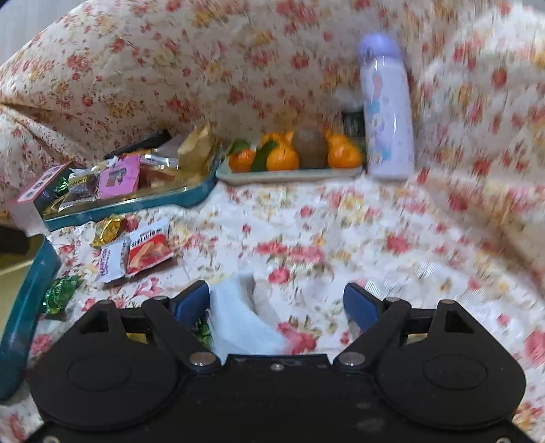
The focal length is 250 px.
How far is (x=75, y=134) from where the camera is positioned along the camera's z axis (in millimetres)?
379

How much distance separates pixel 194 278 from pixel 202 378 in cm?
14.9

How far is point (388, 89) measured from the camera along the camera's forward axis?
25.5 centimetres

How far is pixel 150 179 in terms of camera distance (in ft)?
0.999

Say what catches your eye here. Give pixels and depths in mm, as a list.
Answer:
- white tissue-like wad (238, 317): 115 mm

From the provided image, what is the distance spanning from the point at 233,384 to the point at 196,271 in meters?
0.159

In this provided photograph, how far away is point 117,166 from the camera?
29.9cm

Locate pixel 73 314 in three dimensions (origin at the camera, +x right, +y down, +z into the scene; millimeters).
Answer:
(-179, 79, 156)

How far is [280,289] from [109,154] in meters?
0.411

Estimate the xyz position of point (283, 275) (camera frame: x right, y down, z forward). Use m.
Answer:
(0.004, 0.038, 0.184)

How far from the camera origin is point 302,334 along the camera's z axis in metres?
0.141

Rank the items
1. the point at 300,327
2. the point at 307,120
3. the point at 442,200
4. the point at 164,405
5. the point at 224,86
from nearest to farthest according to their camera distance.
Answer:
1. the point at 164,405
2. the point at 300,327
3. the point at 442,200
4. the point at 224,86
5. the point at 307,120

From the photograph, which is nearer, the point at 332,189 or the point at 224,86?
the point at 332,189

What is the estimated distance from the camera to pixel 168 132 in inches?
16.29

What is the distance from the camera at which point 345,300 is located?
14.1cm

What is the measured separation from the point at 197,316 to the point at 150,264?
0.110 m

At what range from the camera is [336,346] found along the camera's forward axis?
0.428ft

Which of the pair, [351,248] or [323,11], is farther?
[323,11]
